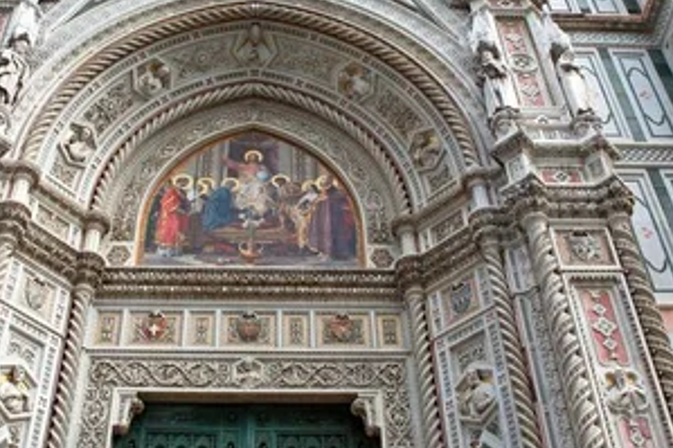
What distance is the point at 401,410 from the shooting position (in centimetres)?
799

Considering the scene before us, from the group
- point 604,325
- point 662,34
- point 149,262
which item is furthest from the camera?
point 662,34

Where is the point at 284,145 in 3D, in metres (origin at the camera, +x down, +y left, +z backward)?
(-0.83, 0.54, -10.06)

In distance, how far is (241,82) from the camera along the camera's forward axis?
1024 centimetres

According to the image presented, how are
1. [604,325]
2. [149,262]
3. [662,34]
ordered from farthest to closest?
[662,34], [149,262], [604,325]

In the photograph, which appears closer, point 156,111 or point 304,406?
point 304,406

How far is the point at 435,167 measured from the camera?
365 inches

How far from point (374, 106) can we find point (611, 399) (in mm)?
4259

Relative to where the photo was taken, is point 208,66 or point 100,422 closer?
point 100,422

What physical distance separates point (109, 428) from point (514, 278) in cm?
343

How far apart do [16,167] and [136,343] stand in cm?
182

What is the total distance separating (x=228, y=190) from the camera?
375 inches

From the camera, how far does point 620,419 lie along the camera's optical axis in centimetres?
667

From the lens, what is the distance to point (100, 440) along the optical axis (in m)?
7.61

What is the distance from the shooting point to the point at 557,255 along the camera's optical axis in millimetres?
7583

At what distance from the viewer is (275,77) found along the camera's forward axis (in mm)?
10319

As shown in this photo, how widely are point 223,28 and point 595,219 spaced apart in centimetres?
448

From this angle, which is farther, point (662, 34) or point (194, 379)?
point (662, 34)

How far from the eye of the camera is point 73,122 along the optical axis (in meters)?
9.14

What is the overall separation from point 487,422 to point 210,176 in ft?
12.7

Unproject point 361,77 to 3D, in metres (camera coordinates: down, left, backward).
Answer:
(-1.52, -0.26, -9.96)

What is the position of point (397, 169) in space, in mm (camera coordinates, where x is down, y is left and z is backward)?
(-536, -595, -9507)

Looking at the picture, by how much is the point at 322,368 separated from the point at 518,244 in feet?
6.32
